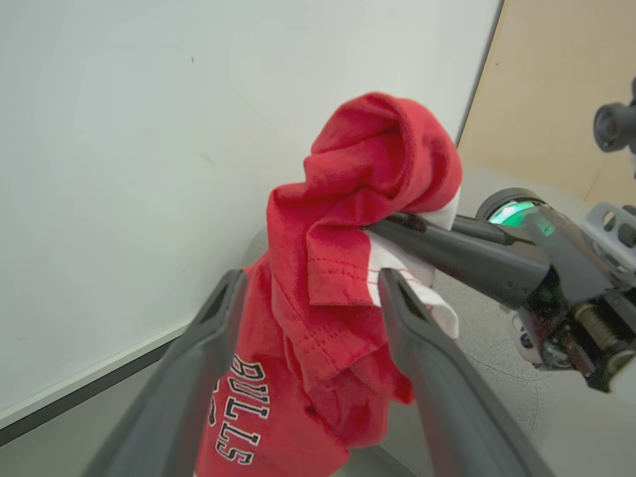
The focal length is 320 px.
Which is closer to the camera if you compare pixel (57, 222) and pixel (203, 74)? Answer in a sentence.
It's pixel (57, 222).
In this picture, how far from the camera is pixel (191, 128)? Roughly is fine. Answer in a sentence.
The camera is 57 centimeters from pixel (191, 128).
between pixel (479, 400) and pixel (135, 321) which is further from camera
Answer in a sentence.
The farther one is pixel (135, 321).
